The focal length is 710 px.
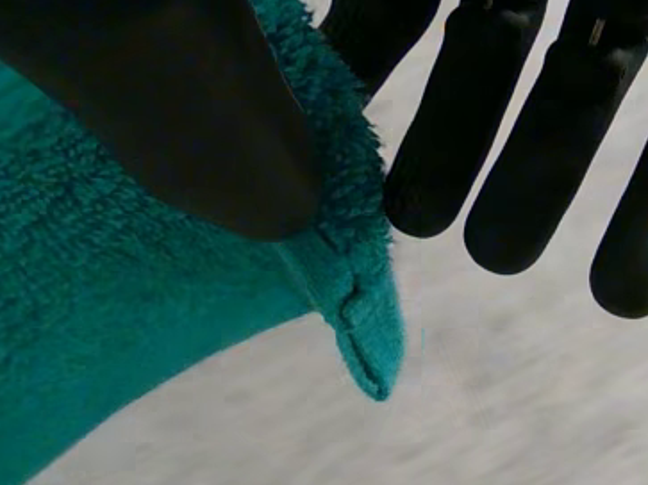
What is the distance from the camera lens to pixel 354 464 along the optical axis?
19.72 inches

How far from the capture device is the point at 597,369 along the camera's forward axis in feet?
1.795

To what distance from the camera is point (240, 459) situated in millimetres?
488

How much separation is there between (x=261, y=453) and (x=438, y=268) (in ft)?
0.630

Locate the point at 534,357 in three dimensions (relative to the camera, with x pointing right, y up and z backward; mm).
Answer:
(168, -92, -541)

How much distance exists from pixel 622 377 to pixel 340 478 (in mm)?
246

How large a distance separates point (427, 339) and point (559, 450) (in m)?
0.139

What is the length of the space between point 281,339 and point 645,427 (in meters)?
0.306

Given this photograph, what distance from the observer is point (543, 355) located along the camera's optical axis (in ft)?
1.781

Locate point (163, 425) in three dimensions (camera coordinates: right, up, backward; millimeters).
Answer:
(-108, -124, -486)

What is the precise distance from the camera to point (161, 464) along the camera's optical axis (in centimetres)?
47.8

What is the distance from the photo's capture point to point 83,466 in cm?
47.0

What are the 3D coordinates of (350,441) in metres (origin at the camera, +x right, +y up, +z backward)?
(0.020, -0.145, -0.505)

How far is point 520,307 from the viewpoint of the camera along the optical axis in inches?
21.62

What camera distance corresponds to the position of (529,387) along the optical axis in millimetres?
535

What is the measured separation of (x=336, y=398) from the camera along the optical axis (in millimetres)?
512
